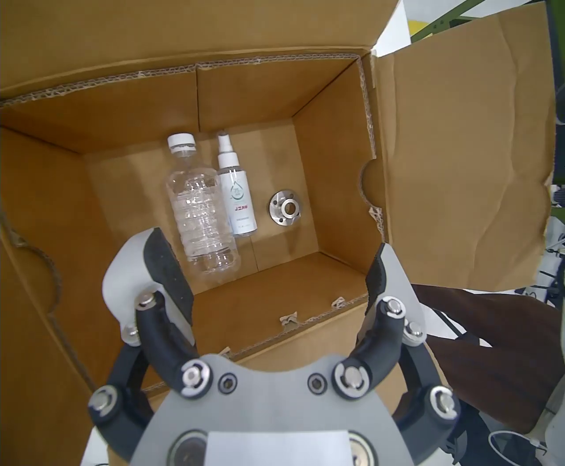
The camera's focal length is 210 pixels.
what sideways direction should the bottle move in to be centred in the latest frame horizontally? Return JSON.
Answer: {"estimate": "right"}
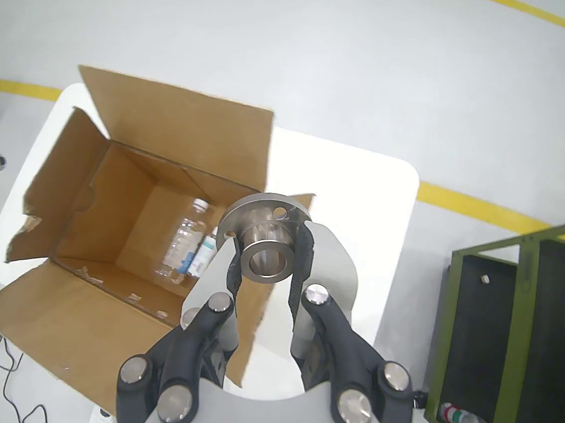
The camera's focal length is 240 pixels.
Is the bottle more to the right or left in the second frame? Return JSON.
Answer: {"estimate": "left"}
